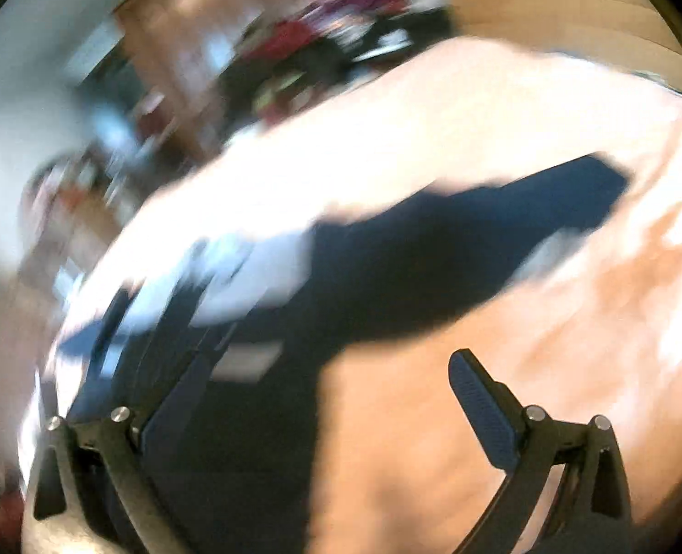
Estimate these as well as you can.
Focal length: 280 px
I want to know how far the surface at [306, 70] is from the camera.
A: 46 centimeters B: 75 centimeters C: 120 centimeters D: 194 centimeters
C

Please give distance of the surface at [302, 105] from the surface at [174, 146].
A: 125 centimeters B: 236 centimeters
A

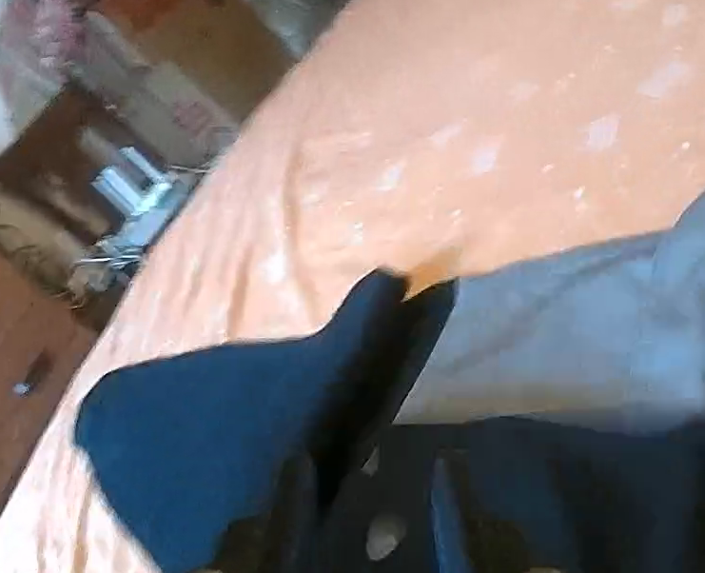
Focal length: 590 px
I want to know how far the surface at [113, 110] is from the camera.
A: 317 centimeters B: 172 centimeters
B

Please give distance of the surface at [542, 265] from the surface at [676, 349].
A: 11 centimeters B: 31 centimeters C: 19 centimeters
A

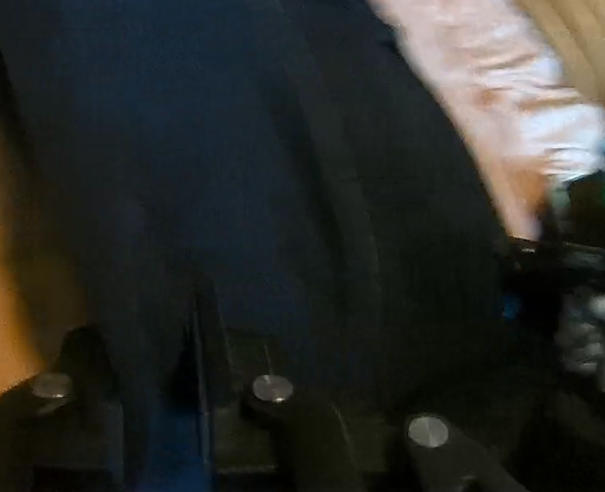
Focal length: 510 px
I want to know how far the surface at [90, 489] is from the camera. Round it.
7 centimeters.

Please give distance of the surface at [208, 43] from the surface at [238, 357].
A: 9 centimeters B: 4 centimeters C: 19 centimeters
C

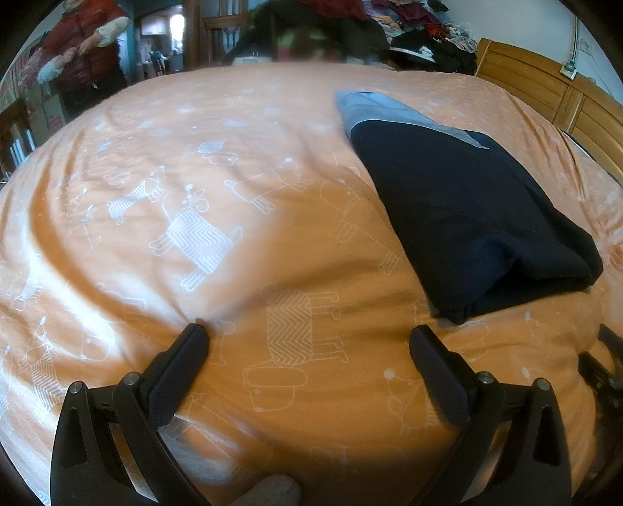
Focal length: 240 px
I want to know how far the surface at [447, 308] is from the camera.
A: 17 centimeters B: 11 centimeters
B

Please give distance of the surface at [220, 102] from the surface at [447, 308].
A: 43 centimeters B: 83 centimeters
A

